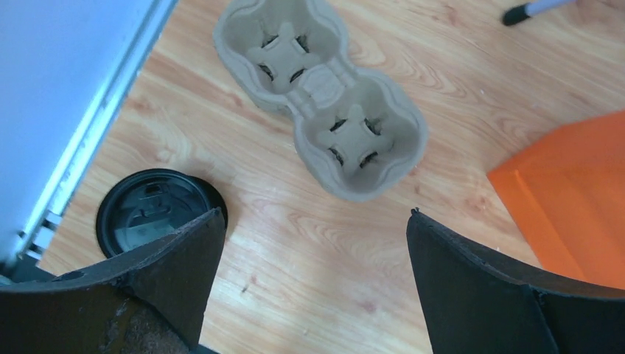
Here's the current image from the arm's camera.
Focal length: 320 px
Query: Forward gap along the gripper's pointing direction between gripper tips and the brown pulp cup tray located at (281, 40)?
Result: I'd say 23.0 cm.
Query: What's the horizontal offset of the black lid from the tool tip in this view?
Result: I'd say 14.1 cm to the left.
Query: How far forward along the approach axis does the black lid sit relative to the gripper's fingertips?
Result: That'd be 8.5 cm.
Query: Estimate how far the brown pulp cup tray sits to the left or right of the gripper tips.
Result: Roughly 3.7 cm to the left.
